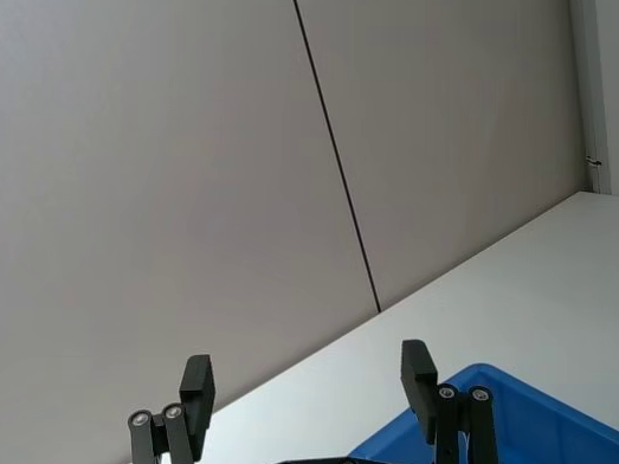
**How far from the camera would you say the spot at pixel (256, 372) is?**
Estimated at 54.8 centimetres.

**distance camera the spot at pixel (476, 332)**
The camera is 53.4 centimetres from the spot at pixel (476, 332).

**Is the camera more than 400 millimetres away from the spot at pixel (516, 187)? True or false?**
true

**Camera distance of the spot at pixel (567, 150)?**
The depth is 75.3 centimetres.

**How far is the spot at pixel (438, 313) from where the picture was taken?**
About 58.4 centimetres from the camera.

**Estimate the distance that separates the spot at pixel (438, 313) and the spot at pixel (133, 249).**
My estimate is 36.6 centimetres.

